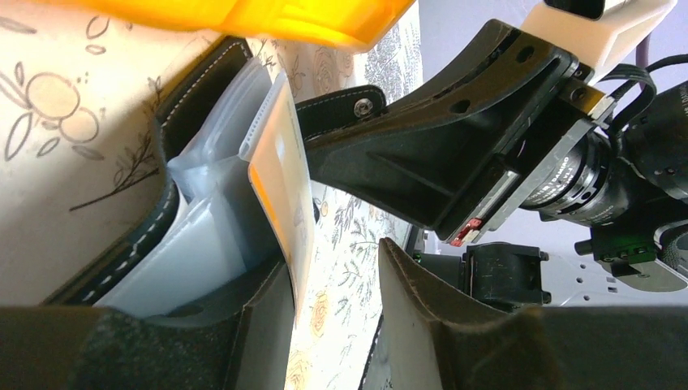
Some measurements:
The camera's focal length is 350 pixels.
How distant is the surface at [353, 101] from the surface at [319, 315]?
about 12.7 cm

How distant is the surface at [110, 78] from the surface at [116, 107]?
about 0.7 cm

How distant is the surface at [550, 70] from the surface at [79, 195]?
about 16.9 cm

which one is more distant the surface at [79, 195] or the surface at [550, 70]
the surface at [550, 70]

